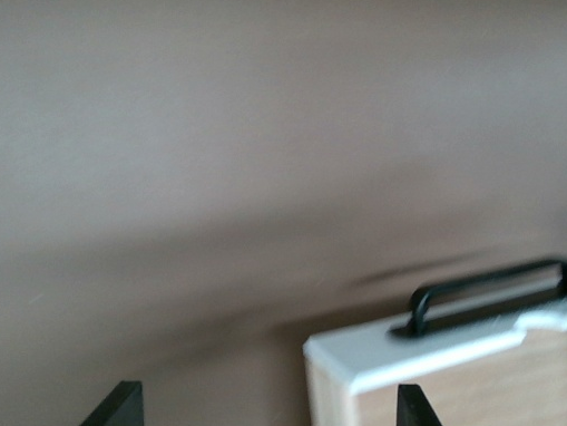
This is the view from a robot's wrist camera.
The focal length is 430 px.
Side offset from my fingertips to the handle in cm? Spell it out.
Eleven centimetres to the right

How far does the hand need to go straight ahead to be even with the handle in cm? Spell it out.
Eighteen centimetres

